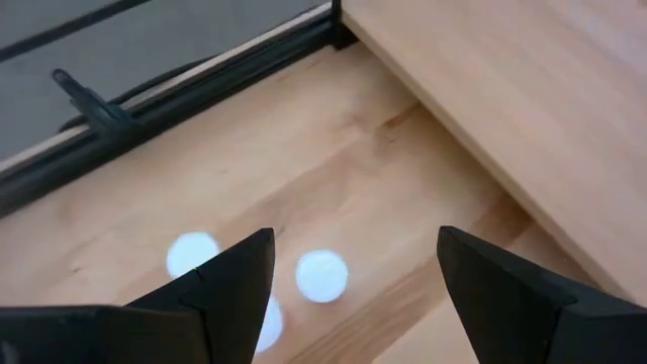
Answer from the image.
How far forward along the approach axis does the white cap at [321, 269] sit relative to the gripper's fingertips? roughly 1.7 inches
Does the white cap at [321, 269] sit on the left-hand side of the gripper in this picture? yes
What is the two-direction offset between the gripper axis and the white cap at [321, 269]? 0.5 inches to the left; 1.6 inches down
